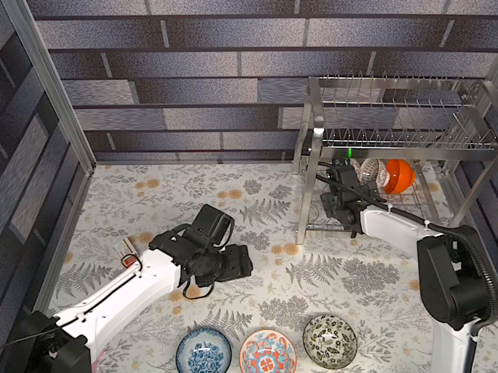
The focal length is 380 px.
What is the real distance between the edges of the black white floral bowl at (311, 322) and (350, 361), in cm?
11.4
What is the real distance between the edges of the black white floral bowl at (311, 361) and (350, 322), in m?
0.122
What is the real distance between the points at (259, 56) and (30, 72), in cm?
59.0
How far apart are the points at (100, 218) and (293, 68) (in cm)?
69.7
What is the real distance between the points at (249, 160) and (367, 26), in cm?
53.8
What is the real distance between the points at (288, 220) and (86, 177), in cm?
69.4
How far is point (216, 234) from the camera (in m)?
0.677
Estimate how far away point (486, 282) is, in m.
0.470
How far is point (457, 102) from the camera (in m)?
0.903
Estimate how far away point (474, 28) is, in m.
0.935
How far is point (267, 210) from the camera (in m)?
1.119
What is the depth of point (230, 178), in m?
1.202
